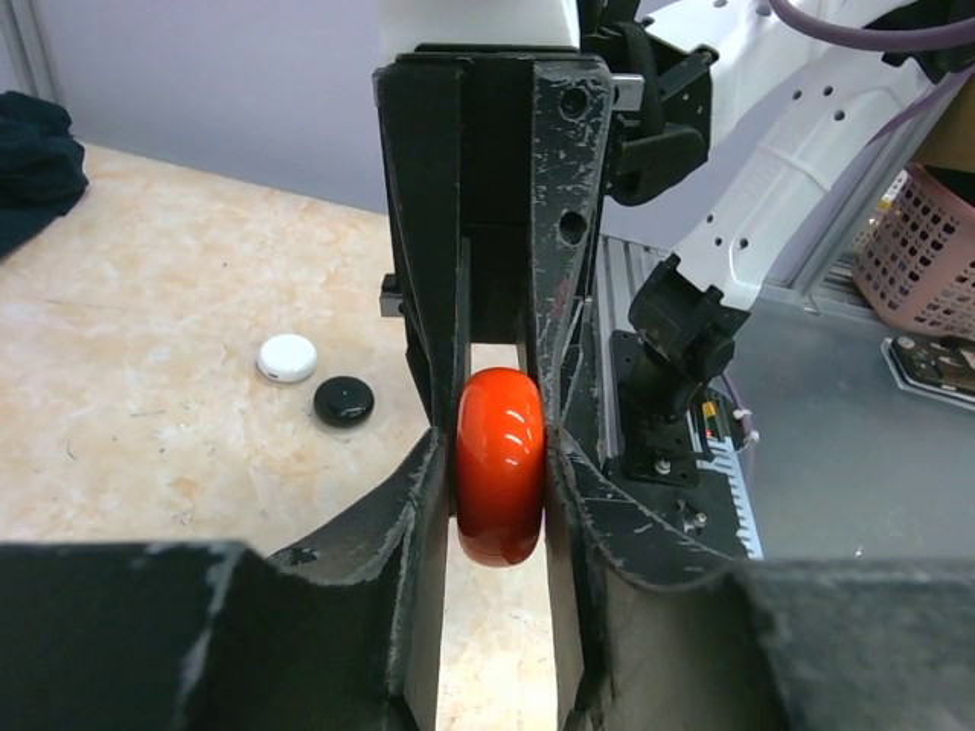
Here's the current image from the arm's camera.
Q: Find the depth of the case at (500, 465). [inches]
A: approximately 5.0 inches
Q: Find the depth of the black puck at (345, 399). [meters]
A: approximately 0.484 meters
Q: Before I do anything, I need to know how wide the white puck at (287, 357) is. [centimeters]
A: approximately 4.8 centimeters
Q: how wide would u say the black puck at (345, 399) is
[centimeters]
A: approximately 4.7 centimeters
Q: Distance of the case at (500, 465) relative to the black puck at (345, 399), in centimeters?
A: approximately 37.9 centimeters
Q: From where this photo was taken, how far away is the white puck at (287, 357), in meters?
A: approximately 0.505 meters
